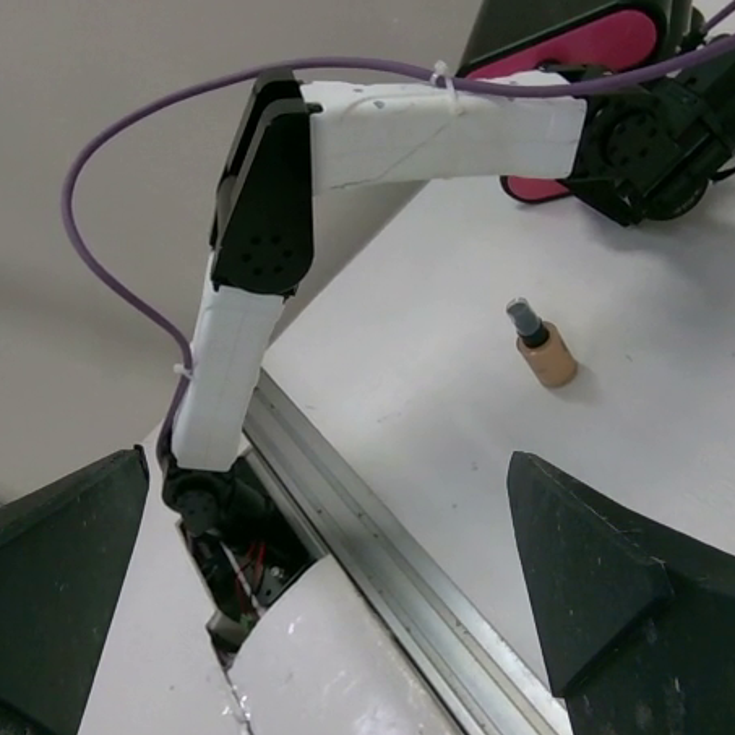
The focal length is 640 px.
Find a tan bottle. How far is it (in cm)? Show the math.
Position in the image: (541, 344)
Edge pixels: (520, 353), (558, 331)
Span in the image = sqrt((558 - 520)**2 + (353 - 331)**2) = 44 px
Actual span ~ 3.5 cm
Depth = focal length * actual span / span in the image = 640 * 3.5 / 44 = 50.9 cm
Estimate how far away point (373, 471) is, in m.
0.633
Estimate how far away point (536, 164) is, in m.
0.417
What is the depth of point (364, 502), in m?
0.618
